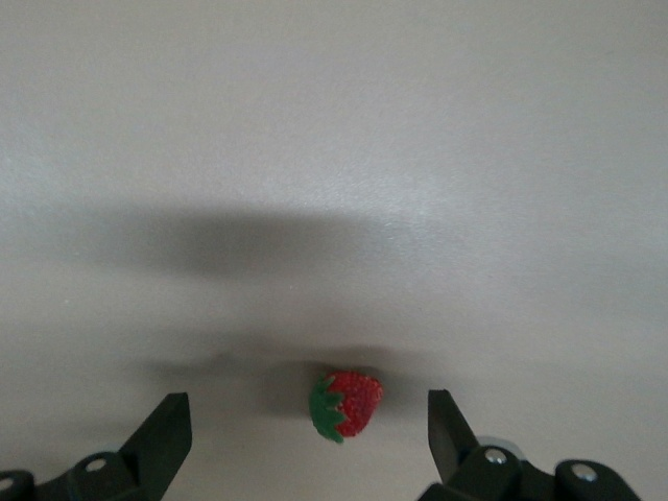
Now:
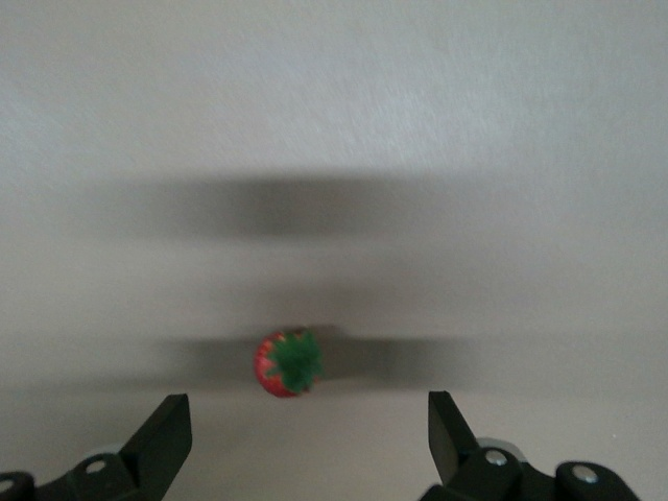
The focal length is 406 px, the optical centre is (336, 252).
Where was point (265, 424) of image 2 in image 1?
out of view
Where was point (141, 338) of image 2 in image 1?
out of view
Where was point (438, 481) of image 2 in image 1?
on the gripper
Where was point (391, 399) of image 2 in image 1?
out of view
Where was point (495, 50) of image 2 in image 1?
[565, 400]
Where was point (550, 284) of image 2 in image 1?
out of view
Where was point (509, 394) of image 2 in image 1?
out of view
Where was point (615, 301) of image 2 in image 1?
out of view
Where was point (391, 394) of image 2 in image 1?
out of view
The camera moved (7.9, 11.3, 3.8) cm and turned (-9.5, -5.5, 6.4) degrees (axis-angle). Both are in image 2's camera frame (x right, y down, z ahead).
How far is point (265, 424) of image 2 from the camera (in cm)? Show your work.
In image 1: out of view, so can't triangulate
Depth: about 21.7 cm
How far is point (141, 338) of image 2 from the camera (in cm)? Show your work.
In image 1: out of view, so can't triangulate
Depth: about 20.8 cm
